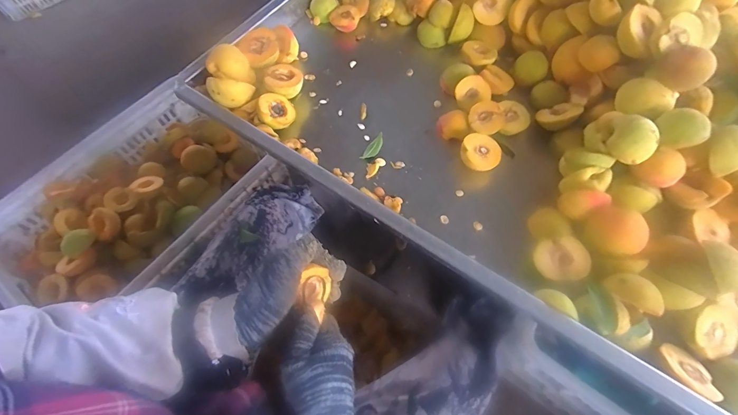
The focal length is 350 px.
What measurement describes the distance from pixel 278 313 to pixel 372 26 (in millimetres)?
595

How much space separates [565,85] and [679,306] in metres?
0.358

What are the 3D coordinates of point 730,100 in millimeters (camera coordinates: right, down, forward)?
(479, -141, 457)

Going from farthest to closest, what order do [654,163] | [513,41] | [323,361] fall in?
[513,41]
[654,163]
[323,361]

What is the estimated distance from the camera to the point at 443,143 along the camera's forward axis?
563mm

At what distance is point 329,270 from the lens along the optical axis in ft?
1.228

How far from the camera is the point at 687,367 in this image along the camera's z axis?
1.252 ft

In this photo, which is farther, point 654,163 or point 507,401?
point 507,401

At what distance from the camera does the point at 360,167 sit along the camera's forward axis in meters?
0.540

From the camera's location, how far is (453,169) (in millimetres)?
539

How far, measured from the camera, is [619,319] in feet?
1.241

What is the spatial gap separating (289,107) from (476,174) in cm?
32.2

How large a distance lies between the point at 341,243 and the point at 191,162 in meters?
0.375

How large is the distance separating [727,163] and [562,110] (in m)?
0.207

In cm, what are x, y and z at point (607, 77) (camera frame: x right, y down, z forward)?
(35.8, -19.5, 51.9)

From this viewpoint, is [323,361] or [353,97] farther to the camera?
[353,97]

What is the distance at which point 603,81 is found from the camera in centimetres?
52.4

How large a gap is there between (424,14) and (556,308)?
55.5cm

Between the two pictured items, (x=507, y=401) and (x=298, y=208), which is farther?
(x=507, y=401)

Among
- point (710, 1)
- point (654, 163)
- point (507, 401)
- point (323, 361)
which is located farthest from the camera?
point (507, 401)

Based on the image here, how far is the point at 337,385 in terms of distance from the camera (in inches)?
12.39

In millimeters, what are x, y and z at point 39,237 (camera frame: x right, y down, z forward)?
(-625, 58, 657)

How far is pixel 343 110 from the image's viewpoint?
0.594 m
